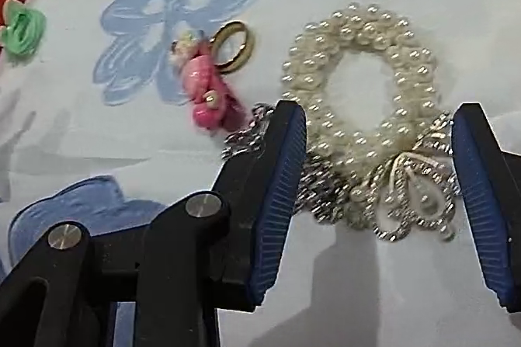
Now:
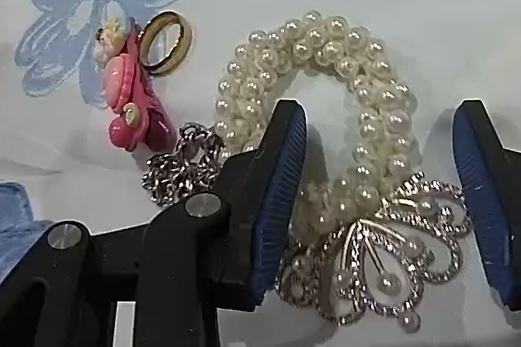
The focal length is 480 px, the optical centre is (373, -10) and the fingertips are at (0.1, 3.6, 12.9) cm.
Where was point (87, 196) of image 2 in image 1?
[172, 175]
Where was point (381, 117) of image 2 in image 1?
[411, 72]
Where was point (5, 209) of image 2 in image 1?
[96, 197]
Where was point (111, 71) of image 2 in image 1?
[189, 73]
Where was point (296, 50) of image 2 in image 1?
[341, 34]
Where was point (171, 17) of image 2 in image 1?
[236, 26]
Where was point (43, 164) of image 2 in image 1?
[130, 156]
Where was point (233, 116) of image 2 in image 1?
[295, 87]
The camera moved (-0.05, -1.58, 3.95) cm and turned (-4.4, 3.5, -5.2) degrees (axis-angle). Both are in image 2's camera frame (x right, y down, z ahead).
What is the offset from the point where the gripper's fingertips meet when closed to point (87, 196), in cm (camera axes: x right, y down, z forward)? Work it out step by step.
Match in image 1: (172, 175)
Lens distortion: too large to triangulate
Depth by eye: about 12.7 cm
Right of the camera: about -9.5 cm
Down from the camera: about 6.8 cm
From the fingertips = (right, down, depth) - fingertips = (-9.5, 6.8, 12.7) - (0.1, 3.6, 12.9) = (-9.6, 3.2, -0.2) cm
Would closing now pinch that exact spot? no
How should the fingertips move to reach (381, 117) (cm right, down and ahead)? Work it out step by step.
Match in image 1: (411, 72)
Lens distortion: small
Corrected for the turn = (411, 72) rotated by (4.4, -3.5, 5.2) degrees = (376, 36)
Shift in y = 36 - 117 = -81 px
Pixels from centre = 36 - (-10) = 46 px
Depth = (focal length * move down - pixels from centre * move ahead) / shift = (480 * (-1.58) - 46 * 3.95) / (-81) = (-758.4 - 181.7) / (-81) = -940.1 / (-81) = 11.6 cm
Right of the camera = (x - centre x) * depth / focal length = (381 - 373) * 11.6 / 480 = 0.2 cm
Down from the camera = (y - centre y) * depth / focal length = (117 - (-10)) * 11.6 / 480 = 3.1 cm
From the fingertips = (right, down, depth) - fingertips = (0.2, 3.1, 11.6) - (0.1, 3.6, 12.9) = (0.1, -0.5, -1.3) cm
Would closing now pinch that exact spot? yes
